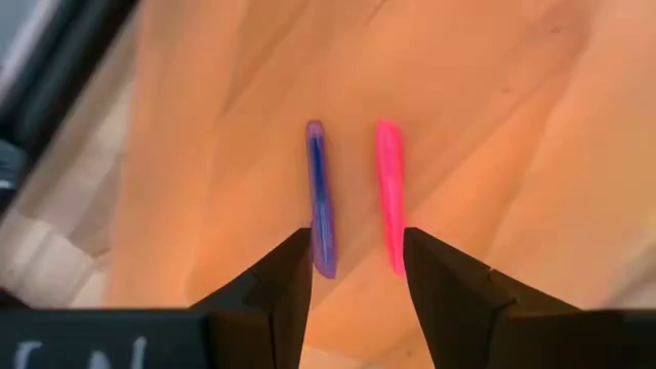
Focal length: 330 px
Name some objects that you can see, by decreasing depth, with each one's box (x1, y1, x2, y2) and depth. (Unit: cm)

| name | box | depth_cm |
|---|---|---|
| purple pen | [306, 120, 337, 279] | 18.6 |
| pink marker | [375, 120, 406, 277] | 17.0 |

